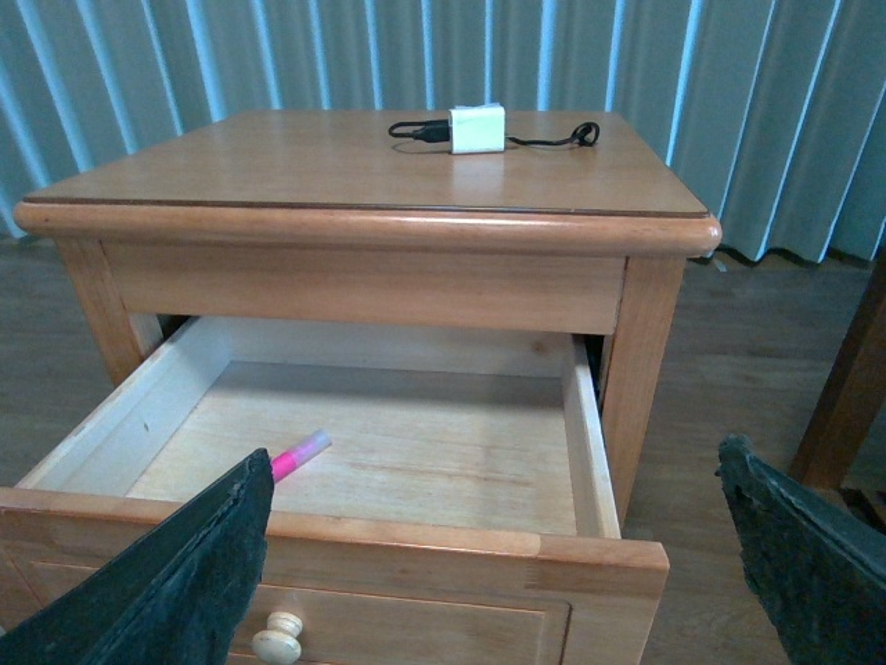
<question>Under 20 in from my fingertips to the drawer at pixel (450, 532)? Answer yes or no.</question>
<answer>yes</answer>
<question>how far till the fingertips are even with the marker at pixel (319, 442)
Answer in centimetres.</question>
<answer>27.4 cm ahead.</answer>
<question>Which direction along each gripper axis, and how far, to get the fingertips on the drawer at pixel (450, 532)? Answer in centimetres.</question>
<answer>Shift 0.5 cm left, 13.3 cm down and 9.8 cm forward.</answer>
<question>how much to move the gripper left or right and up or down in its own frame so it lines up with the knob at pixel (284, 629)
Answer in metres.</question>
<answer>The sideways and vertical offset from the gripper's axis to the knob at pixel (284, 629) is 0.089 m left and 0.197 m down.</answer>
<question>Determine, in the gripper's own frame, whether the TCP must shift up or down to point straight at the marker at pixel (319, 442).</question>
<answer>In the gripper frame, the vertical direction toward the marker at pixel (319, 442) is down.</answer>
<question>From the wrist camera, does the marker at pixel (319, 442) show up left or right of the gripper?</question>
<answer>Left.</answer>
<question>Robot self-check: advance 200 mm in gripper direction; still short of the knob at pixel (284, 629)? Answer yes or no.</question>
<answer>no</answer>
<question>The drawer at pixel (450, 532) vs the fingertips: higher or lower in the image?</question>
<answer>The drawer at pixel (450, 532) is lower in the image.</answer>
